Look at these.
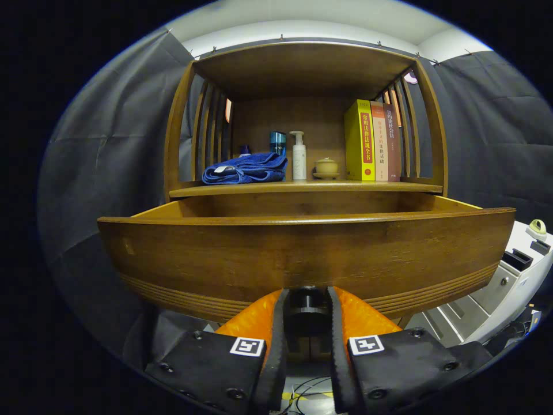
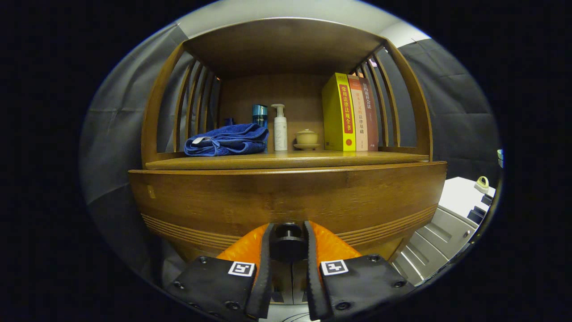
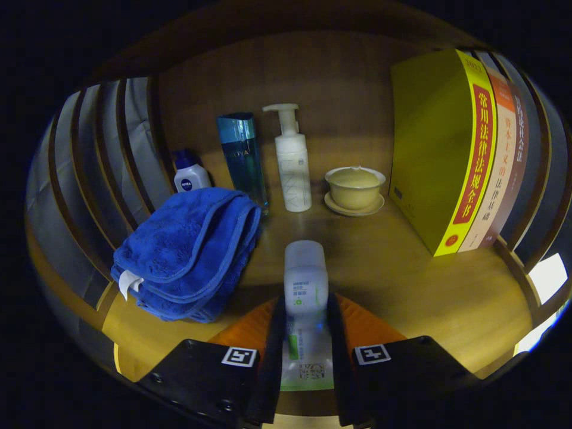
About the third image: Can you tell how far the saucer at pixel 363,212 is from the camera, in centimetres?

About 26.3 cm.

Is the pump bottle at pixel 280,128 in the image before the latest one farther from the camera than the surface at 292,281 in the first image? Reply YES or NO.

YES.

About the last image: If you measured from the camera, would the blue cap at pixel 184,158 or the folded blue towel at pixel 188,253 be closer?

The folded blue towel.

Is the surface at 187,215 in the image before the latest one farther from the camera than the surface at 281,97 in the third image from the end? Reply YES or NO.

NO.

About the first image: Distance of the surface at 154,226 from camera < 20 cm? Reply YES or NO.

YES.

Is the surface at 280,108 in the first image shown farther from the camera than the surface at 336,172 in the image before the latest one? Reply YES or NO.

YES.

